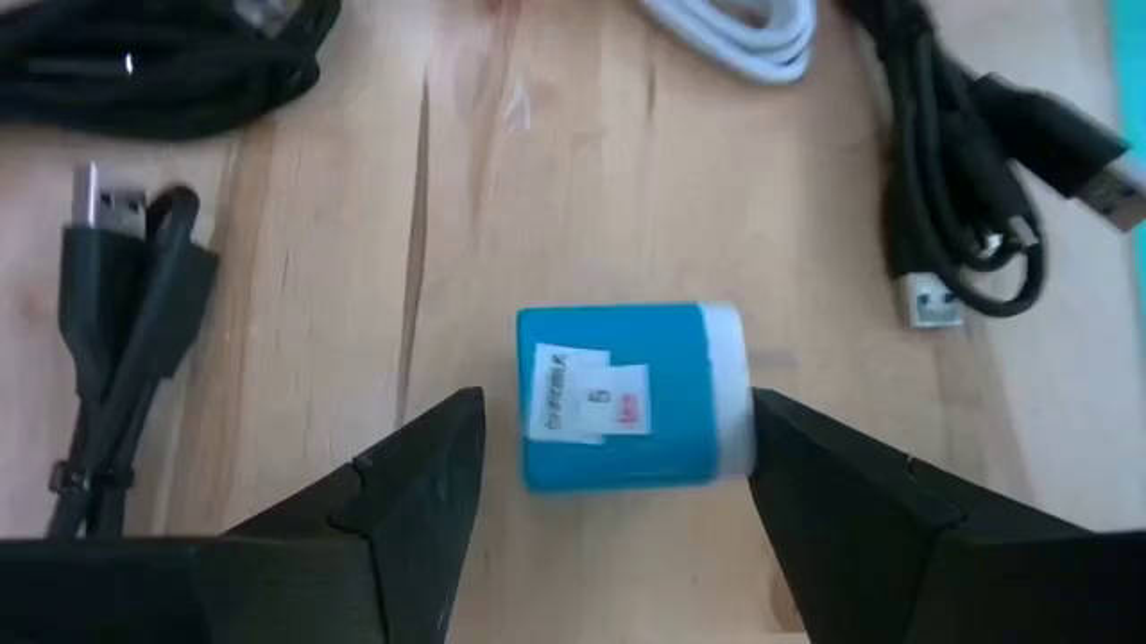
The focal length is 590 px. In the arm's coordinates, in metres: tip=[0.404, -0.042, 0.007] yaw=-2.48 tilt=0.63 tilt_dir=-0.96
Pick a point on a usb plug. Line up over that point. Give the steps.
Usb plug: at (108, 197)
Spot straight below the gripper: (626, 417)
Offset right in the image ≈ -0.101 m
Offset up in the image ≈ 0.041 m
Image right, in the arm's axes = (cos(yaw), sin(yaw)) = (cos(-2.48), sin(-2.48)) = (-0.789, -0.614)
Image up, in the arm's axes = (-sin(yaw), cos(yaw)) = (0.614, -0.789)
Move = offset right × image right + offset up × image up = -0.101 × (-0.789, -0.614) + 0.041 × (0.614, -0.789) = (0.105, 0.030) m
Goal = tip + move = (0.404, -0.042) + (0.105, 0.030) = (0.509, -0.012) m
Length of the move = √(0.105² + 0.030²) = 0.109 m
Lined up before the move (within 0.02 m)? 0.109 ≥ 0.02, so no
